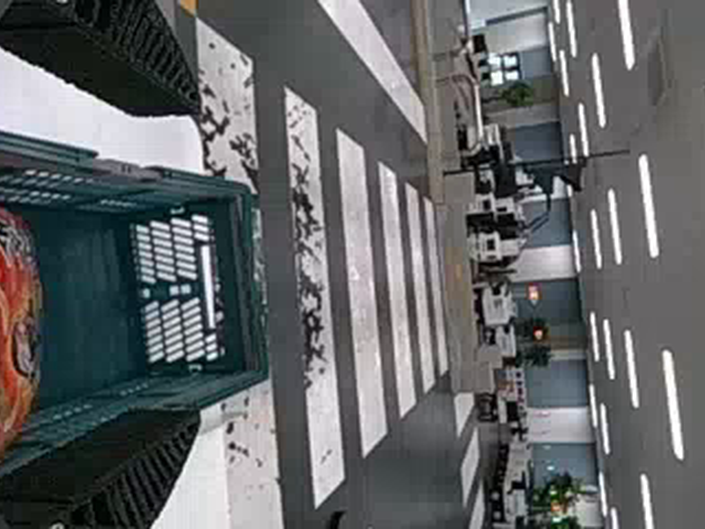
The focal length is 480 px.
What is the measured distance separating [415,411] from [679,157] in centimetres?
361.4

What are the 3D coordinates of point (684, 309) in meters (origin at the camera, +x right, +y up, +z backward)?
(3.488, -0.478, -4.776)

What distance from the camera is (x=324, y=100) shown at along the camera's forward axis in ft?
10.44

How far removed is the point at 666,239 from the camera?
5180 mm

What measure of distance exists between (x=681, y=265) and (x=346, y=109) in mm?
3809

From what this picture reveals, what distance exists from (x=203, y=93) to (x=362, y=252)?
72.64 inches

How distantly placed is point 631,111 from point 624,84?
47.6 centimetres

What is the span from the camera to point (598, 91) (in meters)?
7.82

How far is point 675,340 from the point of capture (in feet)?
16.94

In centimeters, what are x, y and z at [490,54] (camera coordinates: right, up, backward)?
(412.8, 630.6, -1397.7)

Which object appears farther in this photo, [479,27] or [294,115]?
[479,27]

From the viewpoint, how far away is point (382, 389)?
370.2 centimetres

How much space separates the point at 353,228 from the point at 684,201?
3.44 metres

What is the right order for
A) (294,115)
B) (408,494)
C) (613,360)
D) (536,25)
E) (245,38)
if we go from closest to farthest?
1. (245,38)
2. (294,115)
3. (408,494)
4. (613,360)
5. (536,25)

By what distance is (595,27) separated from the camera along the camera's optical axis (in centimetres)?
764.9

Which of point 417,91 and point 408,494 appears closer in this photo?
point 408,494

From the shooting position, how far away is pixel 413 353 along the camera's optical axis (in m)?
4.67

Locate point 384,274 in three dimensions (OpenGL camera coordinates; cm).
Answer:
(27.6, -8.4, -403.2)

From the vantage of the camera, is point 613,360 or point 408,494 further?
point 613,360

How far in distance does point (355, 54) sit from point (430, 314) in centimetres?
305.6

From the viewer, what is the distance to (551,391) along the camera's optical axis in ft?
45.38

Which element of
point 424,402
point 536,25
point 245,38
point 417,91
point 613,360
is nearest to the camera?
point 245,38

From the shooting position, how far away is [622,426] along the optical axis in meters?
8.76
